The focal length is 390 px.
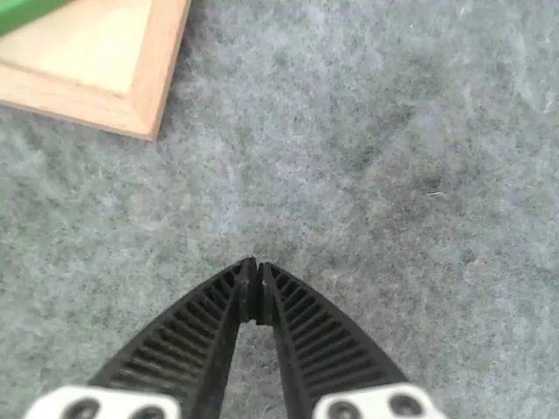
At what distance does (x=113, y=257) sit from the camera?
0.407ft

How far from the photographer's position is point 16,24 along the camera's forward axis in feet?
0.382

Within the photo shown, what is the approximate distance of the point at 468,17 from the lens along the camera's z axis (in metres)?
0.158

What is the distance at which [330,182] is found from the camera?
5.55 inches

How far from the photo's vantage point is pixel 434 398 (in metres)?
0.143

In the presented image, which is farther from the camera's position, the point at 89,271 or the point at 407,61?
the point at 407,61

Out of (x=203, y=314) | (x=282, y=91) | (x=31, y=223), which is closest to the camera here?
(x=203, y=314)

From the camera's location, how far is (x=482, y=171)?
154mm

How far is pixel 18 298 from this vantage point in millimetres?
118

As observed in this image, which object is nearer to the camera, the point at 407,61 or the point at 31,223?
the point at 31,223

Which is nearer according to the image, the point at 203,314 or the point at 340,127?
the point at 203,314

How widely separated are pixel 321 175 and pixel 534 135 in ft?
0.303

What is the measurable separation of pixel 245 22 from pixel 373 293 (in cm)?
10.6

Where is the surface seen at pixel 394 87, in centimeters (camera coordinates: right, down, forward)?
(4.0, -4.6, 14.9)

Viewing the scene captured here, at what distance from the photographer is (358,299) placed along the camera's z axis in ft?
0.460

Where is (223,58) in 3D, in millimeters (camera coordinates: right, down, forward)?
(-23, -52, 136)

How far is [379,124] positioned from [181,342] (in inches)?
4.04

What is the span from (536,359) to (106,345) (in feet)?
0.515

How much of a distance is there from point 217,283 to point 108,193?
0.047m

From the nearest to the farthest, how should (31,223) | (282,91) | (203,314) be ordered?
1. (203,314)
2. (31,223)
3. (282,91)

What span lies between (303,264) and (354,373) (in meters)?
0.057

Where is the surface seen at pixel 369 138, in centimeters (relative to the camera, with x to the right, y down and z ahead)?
(3.0, -2.6, 14.5)

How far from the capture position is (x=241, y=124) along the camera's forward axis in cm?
13.6
